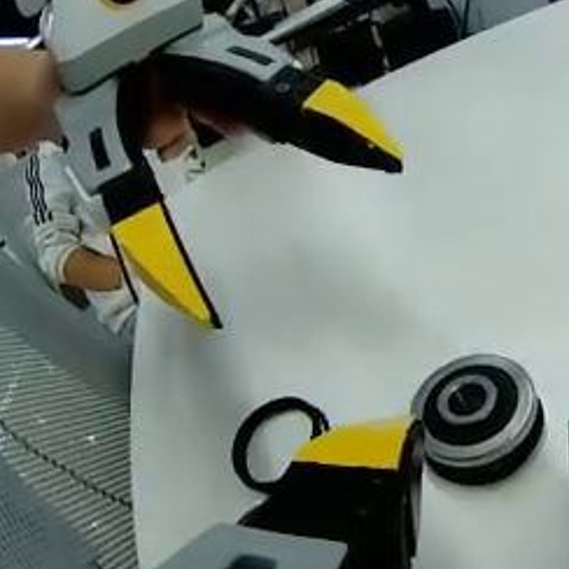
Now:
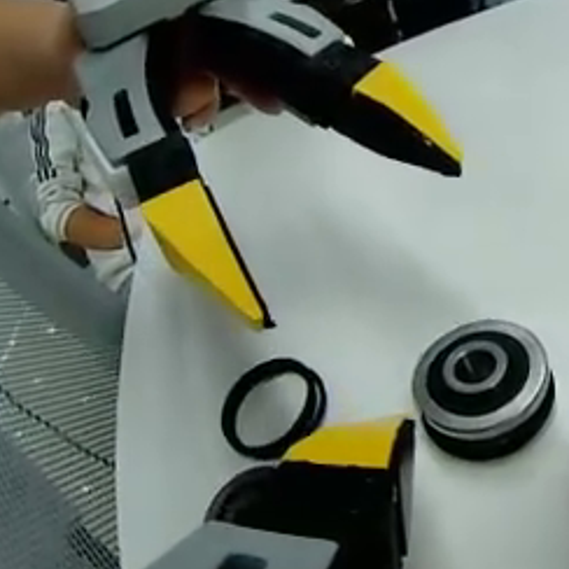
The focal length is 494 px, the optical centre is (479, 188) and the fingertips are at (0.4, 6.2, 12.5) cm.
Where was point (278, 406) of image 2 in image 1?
[286, 443]
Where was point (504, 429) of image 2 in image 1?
[496, 456]
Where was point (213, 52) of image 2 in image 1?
[180, 87]
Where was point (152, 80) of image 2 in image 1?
[122, 117]
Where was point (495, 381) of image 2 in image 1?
[486, 412]
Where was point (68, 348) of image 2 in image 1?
[70, 388]
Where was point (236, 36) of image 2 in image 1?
[199, 70]
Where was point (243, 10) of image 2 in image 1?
[202, 47]
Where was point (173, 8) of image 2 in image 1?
[139, 51]
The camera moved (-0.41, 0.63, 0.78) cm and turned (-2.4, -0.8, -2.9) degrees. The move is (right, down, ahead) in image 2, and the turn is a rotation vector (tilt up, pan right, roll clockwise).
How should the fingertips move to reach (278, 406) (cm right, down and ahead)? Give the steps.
In image 1: (286, 443)
Lens distortion: too large to triangulate
Estimated depth ~ 16.4 cm
Right of the camera ~ -7.7 cm
Down from the camera ~ 8.3 cm
From the fingertips = (right, down, depth) - fingertips = (-7.7, 8.3, 16.4) - (0.4, 6.2, 12.5) = (-8.1, 2.1, 3.9) cm
Would closing now pinch that exact spot? no
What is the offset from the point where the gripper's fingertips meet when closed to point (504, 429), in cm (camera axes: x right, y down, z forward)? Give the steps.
In image 1: (496, 456)
Lens distortion: too large to triangulate
Estimated depth ~ 12.4 cm
Right of the camera ~ 0.7 cm
Down from the camera ~ 6.6 cm
From the fingertips = (right, down, depth) - fingertips = (0.7, 6.6, 12.4) - (0.4, 6.2, 12.5) = (0.3, 0.4, -0.1) cm
Would closing now pinch that exact spot? yes
